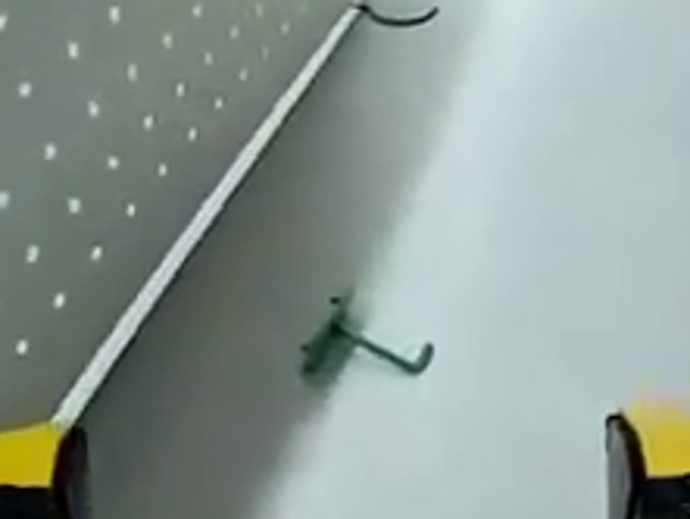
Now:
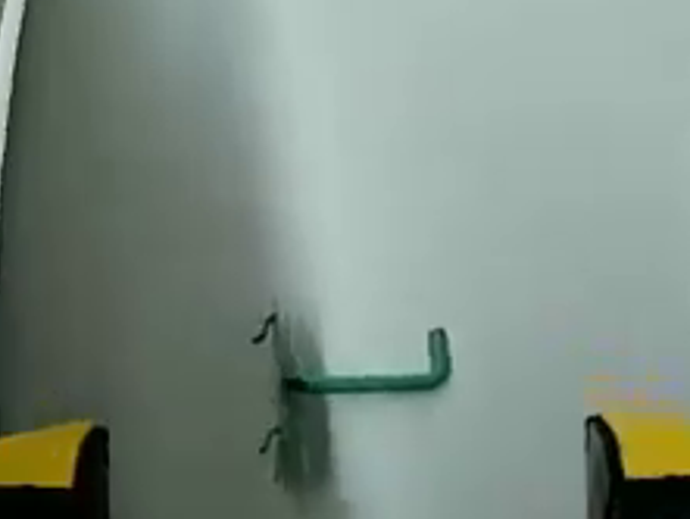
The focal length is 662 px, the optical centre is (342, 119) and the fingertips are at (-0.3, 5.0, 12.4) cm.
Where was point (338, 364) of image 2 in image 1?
[371, 333]
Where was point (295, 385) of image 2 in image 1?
[340, 331]
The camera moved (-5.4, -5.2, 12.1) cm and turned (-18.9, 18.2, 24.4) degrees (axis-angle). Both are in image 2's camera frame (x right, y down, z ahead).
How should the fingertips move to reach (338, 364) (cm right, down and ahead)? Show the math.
Match in image 1: (371, 333)
Lens distortion: small
Corrected for the turn = (371, 333) rotated by (18.9, -18.2, -24.4) degrees = (204, 129)
Disparity in y = 129 - 364 = -235 px
Pixels from centre = 129 - 119 = 10 px
Depth = (focal length × move down - pixels from centre × move ahead) / disparity = (662 × (-5.2) - 10 × 12.1) / (-235) = (-3442.4 - 121) / (-235) = -3563.4 / (-235) = 15.2 cm
Right of the camera ≈ -0.1 cm
Down from the camera ≈ 5.9 cm
Offset = (right, down, depth) - fingertips = (-0.1, 5.9, 15.2) - (-0.3, 5.0, 12.4) = (0.2, 0.9, 2.8) cm
Would closing now pinch that exact spot? no
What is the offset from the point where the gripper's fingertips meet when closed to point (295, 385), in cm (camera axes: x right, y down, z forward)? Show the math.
Match in image 1: (340, 331)
Lens distortion: significant, but it mostly cancels in the depth
Corrected for the turn = (340, 331) rotated by (18.9, -18.2, -24.4) degrees = (175, 141)
Disparity in y = 141 - 385 = -244 px
Pixels from centre = 141 - 119 = 22 px
Depth = (focal length × move down - pixels from centre × move ahead) / disparity = (662 × (-5.2) - 22 × 12.1) / (-244) = (-3442.4 - 266.2) / (-244) = -3708.6 / (-244) = 15.2 cm
Right of the camera ≈ -1.2 cm
Down from the camera ≈ 6.5 cm
Offset = (right, down, depth) - fingertips = (-1.2, 6.5, 15.2) - (-0.3, 5.0, 12.4) = (-0.9, 1.5, 2.8) cm
Would closing now pinch that exact spot? no
